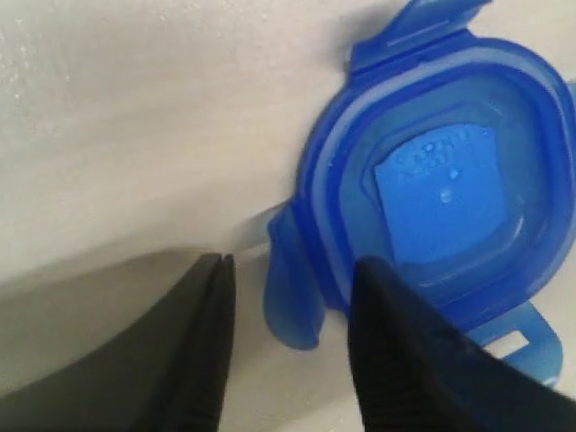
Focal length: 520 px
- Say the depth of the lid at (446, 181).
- 0.140 meters.
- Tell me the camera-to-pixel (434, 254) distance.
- 0.145 meters.
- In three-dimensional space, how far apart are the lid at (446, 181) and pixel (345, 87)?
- 0.038 meters.
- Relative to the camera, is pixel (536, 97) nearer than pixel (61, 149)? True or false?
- False.
